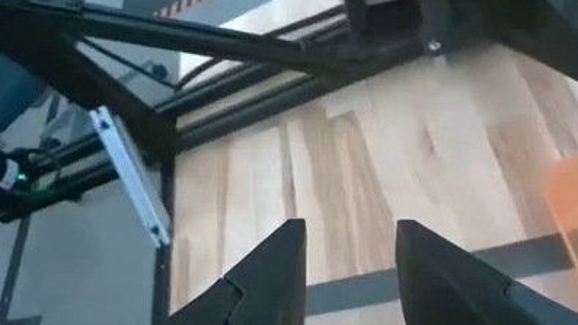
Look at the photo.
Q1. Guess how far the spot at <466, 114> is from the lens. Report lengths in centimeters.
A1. 39.7 cm, roughly.

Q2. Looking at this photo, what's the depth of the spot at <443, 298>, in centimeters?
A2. About 7.6 cm from the camera.

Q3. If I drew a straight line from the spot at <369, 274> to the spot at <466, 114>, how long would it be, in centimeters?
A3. approx 15.8 cm

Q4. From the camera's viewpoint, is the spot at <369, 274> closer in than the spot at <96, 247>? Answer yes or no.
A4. yes

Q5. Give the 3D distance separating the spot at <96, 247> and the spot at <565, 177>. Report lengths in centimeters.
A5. I get 171.5 cm.

